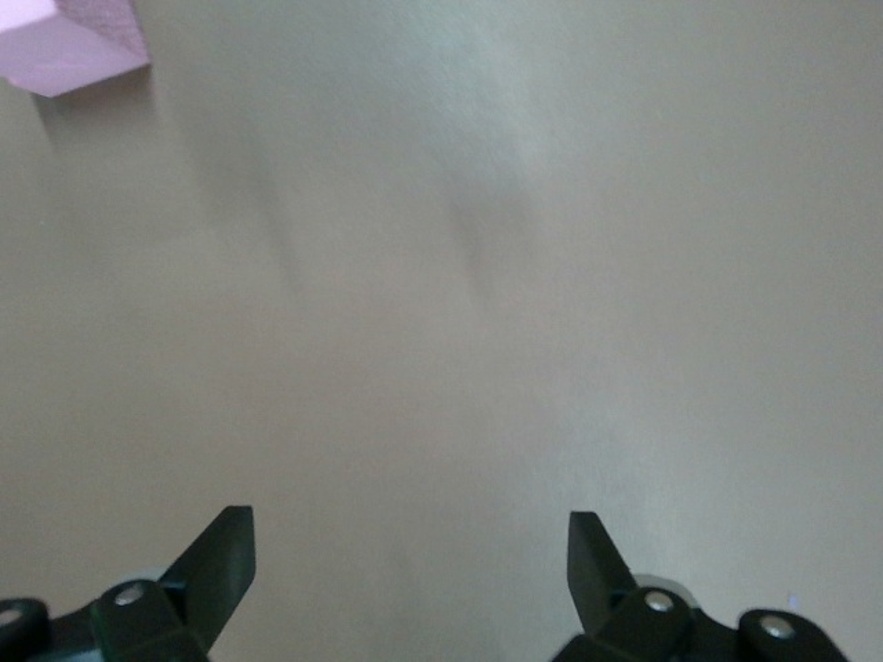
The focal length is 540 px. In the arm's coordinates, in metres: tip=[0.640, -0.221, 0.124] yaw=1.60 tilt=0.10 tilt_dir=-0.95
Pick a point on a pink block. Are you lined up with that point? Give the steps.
Pink block: pixel (62, 47)
Going straight down, the gripper lands at: (446, 416)
Error right in the picture ≈ -0.170 m
Error up in the picture ≈ 0.185 m
Picture right, in the arm's axes = (cos(yaw), sin(yaw)) = (cos(1.60), sin(1.60)) = (-0.029, 1.000)
Picture up, in the arm's axes = (-sin(yaw), cos(yaw)) = (-1.000, -0.029)
Move = error right * picture right + error up * picture up = -0.170 * (-0.029, 1.000) + 0.185 * (-1.000, -0.029) = (-0.180, -0.175) m
Target = tip + move = (0.640, -0.221) + (-0.180, -0.175) = (0.460, -0.396) m
Distance to move = sqrt((-0.180)^2 + (-0.175)^2) = 0.251 m
Lined up (within 0.02 m)? 0.251 >= 0.02, so no
